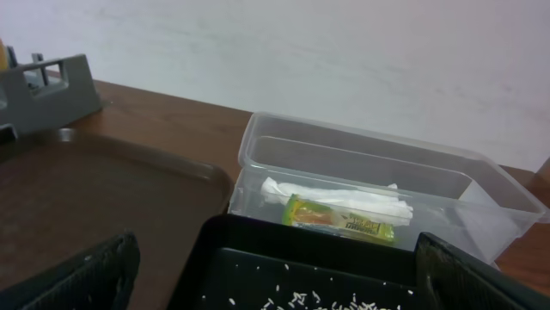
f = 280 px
What depth would a depth sensor at the camera report for the spot at (186, 24)? Give it in inches.

approximately 21.7 inches

What depth would a depth sensor at the camera report for the spot at (45, 48)? Give it in inches.

approximately 23.8 inches

What depth would a depth sensor at the camera report for the black tray at (223, 250)? Give it in inches.

approximately 11.5 inches

What depth would a depth sensor at the camera report for the spot at (327, 221)? Give it in inches.

approximately 13.0 inches

What depth would a depth sensor at the camera report for the spot at (495, 219)? Give it in inches.

approximately 10.7 inches

What depth would a depth sensor at the camera report for the spot at (372, 86)? Give it in inches.

approximately 22.4 inches

Tell me the distance from the viewpoint to the spot at (106, 273). Give it in inches.

approximately 3.1 inches

How far is the black tray at (223, 250) to the spot at (186, 24)? Give it in inches.

approximately 17.9 inches

